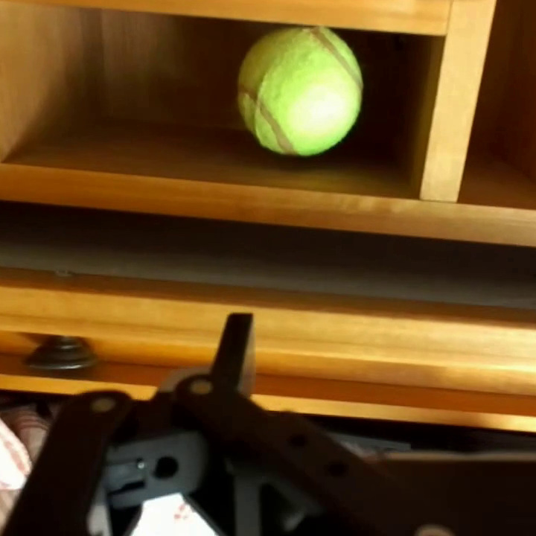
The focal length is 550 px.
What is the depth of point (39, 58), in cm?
27.6
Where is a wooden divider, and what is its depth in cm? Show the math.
Location: (456, 96)
Edges: (436, 95), (477, 103)
Size in the image = √((477 − 436)² + (103 − 95)²) = 42 px
Physical size ≈ 1.8 cm
Depth = focal length × physical size ÷ size in the image = 550 × 1.8 ÷ 42 = 23.6 cm
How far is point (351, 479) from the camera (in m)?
0.081
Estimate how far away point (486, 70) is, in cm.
36.0
